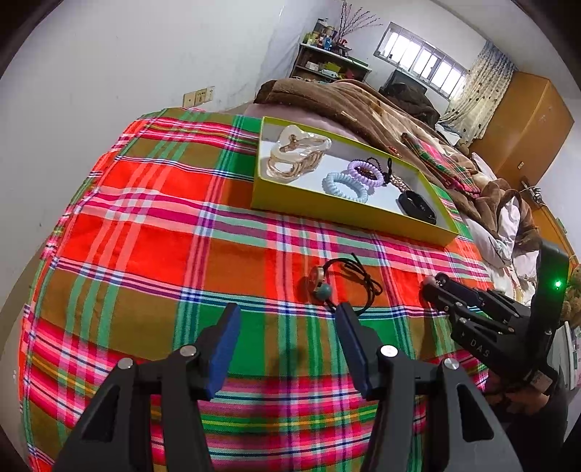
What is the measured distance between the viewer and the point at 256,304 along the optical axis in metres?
0.145

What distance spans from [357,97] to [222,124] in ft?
2.048

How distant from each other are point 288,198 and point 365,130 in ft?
1.267

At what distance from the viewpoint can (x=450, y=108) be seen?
1.613m

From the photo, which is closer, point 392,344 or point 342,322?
point 342,322

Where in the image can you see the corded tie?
(341, 283)

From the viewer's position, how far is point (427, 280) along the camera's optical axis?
0.669 ft

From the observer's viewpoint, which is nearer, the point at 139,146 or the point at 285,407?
the point at 285,407

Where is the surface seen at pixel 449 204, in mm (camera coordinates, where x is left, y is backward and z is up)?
(-340, -374, 96)

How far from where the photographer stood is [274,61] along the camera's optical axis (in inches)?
52.67

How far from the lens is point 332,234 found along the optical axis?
0.204m

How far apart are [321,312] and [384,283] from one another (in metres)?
0.075

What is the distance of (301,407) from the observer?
11.3 centimetres

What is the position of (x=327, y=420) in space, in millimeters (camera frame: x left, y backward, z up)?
(-26, -110, -108)

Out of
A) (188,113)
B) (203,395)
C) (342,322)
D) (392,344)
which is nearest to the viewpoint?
(203,395)

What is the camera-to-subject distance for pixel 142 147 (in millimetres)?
200

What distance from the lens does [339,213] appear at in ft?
0.672

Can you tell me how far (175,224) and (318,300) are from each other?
0.123 meters
